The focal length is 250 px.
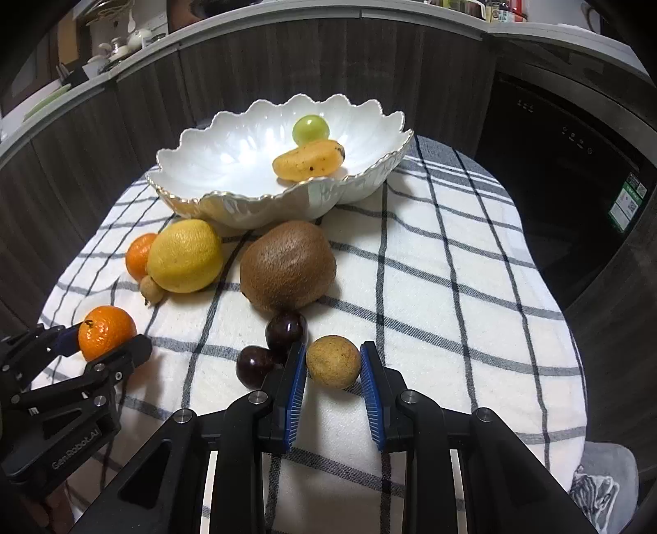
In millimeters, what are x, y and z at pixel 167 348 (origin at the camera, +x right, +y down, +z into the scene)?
(-119, 47, 150)

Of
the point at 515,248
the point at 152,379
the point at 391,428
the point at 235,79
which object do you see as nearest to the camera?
the point at 391,428

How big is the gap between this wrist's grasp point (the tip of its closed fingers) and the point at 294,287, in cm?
4.3

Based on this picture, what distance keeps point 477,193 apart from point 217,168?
0.334 metres

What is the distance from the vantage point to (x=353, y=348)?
4.34 inches

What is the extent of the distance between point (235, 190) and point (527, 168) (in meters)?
0.599

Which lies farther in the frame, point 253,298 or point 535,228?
point 535,228

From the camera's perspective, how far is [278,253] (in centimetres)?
14.2

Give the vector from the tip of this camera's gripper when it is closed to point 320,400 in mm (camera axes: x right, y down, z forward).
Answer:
(-8, 30, 4)

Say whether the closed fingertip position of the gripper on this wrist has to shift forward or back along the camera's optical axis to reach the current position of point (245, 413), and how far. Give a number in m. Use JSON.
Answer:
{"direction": "back", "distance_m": 0.063}

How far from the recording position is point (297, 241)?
0.144 m

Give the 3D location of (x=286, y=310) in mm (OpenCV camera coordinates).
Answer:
(-28, 17, 149)

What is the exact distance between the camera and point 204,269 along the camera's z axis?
0.159 metres

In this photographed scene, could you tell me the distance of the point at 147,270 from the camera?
0.513 ft

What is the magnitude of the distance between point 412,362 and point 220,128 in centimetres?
37.0

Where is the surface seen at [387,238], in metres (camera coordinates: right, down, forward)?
(0.047, -0.038, 0.211)

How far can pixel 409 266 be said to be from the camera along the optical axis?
193 millimetres

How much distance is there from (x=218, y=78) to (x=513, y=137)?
2.922ft

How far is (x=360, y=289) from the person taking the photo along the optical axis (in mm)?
181

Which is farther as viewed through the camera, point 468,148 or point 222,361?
point 468,148

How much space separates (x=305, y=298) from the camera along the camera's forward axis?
0.151 m

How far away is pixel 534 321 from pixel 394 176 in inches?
8.54

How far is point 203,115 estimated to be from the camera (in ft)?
2.198

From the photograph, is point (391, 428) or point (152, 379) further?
point (152, 379)

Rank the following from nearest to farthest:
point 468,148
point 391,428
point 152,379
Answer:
1. point 391,428
2. point 152,379
3. point 468,148

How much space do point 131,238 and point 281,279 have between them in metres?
0.232

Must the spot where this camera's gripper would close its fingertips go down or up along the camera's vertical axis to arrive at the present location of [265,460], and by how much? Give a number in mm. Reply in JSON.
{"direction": "down", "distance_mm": 60}
